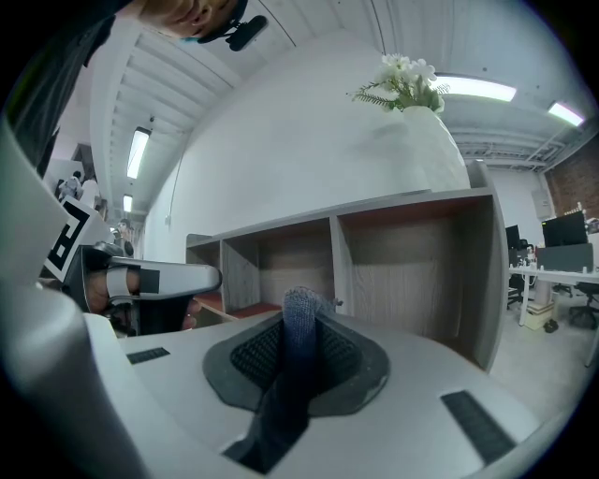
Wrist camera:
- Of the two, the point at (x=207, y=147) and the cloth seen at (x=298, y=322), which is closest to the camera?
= cloth seen at (x=298, y=322)
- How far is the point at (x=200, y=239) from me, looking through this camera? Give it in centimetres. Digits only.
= 52.5
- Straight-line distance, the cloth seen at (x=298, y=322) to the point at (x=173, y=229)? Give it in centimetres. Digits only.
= 140.1
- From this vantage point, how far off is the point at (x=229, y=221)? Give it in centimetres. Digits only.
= 54.9
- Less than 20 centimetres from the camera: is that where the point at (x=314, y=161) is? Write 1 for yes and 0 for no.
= 0
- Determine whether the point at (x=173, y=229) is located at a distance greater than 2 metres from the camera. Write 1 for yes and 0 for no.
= 0
